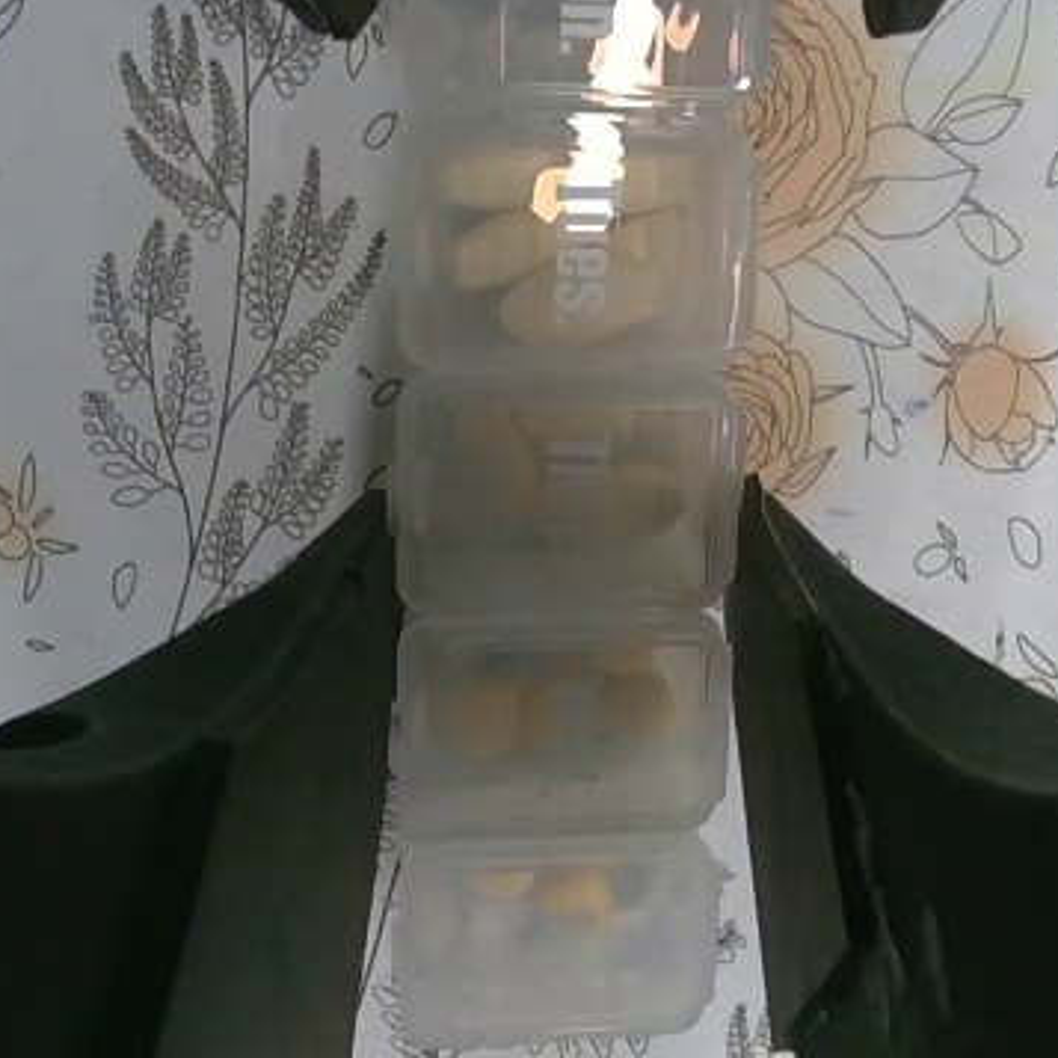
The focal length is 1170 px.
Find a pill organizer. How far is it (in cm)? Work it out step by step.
Location: (531, 940)
Opposite edges: (394, 948), (714, 934)
Span in the image = sqrt((714 - 394)**2 + (948 - 934)**2) = 320 px
Real span ~ 4.1 cm
Distance = focal length * real span / span in the image = 1170 * 4.1 / 320 = 15.0 cm
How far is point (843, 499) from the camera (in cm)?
16.5
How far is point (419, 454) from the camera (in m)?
0.134
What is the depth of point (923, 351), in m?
0.163
